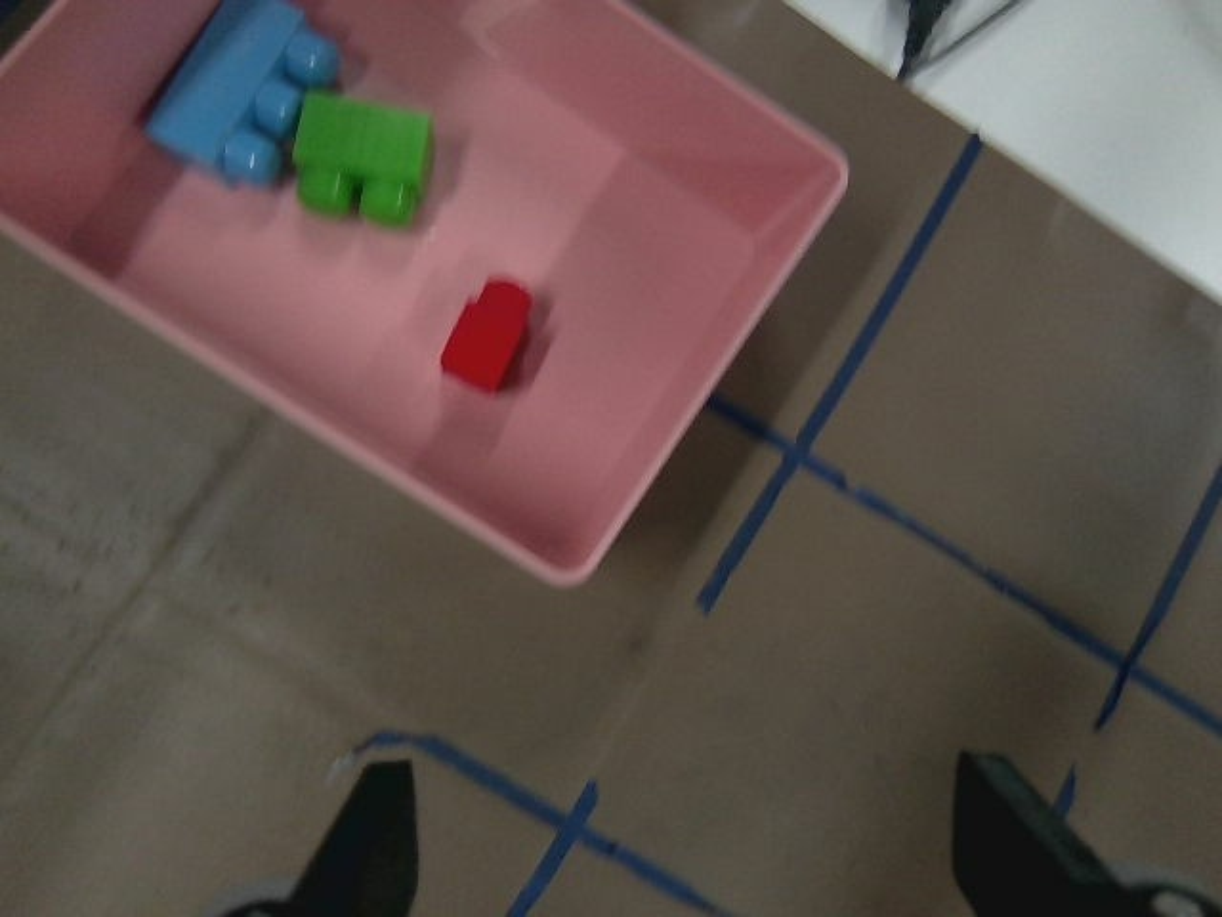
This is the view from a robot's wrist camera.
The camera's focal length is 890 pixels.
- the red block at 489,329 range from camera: 44.7 cm
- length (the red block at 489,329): 5.6 cm
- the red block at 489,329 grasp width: 3.3 cm
